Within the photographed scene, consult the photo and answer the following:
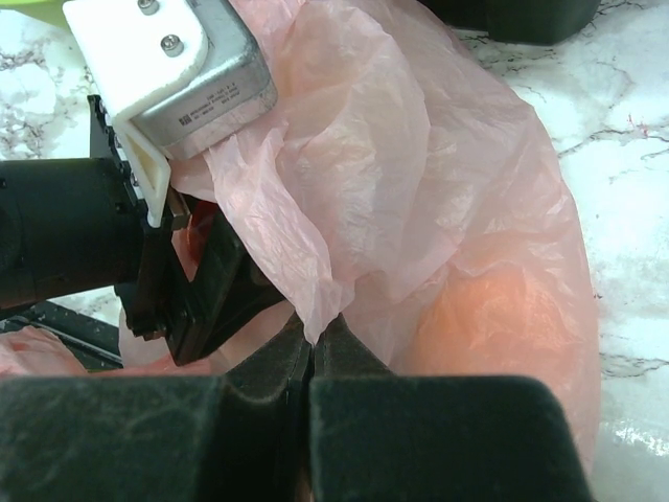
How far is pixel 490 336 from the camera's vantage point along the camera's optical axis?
22.1 centimetres

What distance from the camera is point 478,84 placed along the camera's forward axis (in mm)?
228

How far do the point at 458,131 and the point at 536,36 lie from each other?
0.081 m

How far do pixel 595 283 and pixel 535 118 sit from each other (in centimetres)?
9.7

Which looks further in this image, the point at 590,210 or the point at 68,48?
the point at 68,48

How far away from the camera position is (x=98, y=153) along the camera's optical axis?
177 mm

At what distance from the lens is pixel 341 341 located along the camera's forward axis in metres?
0.100

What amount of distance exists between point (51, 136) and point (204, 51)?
0.374 metres

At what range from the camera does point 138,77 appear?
10.8 centimetres

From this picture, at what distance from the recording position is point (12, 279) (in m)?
0.140

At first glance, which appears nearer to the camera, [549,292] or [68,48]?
[549,292]

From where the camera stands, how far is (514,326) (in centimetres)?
21.5

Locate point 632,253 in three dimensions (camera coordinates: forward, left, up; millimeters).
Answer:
(216, -157, 0)

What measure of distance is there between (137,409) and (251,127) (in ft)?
0.364

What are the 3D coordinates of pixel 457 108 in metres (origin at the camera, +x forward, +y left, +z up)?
(0.215, -0.063, 0.076)

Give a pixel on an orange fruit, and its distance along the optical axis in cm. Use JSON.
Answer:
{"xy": [507, 303], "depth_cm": 21.8}

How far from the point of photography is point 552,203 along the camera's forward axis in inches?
8.67

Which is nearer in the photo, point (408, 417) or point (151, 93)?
point (408, 417)
